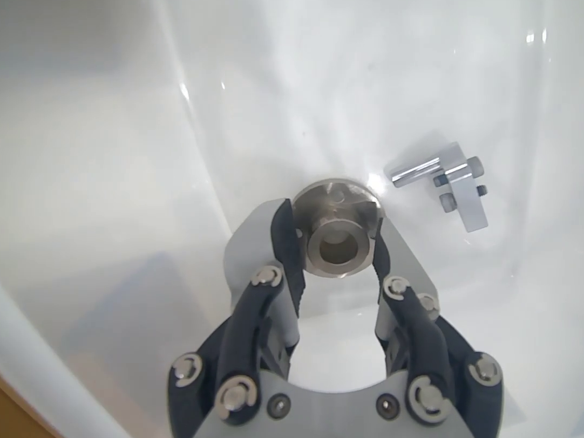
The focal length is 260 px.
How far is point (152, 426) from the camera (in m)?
0.198
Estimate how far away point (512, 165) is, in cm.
14.1
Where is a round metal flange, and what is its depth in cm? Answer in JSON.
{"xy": [337, 213], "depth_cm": 13.2}
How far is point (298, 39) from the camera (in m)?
0.109
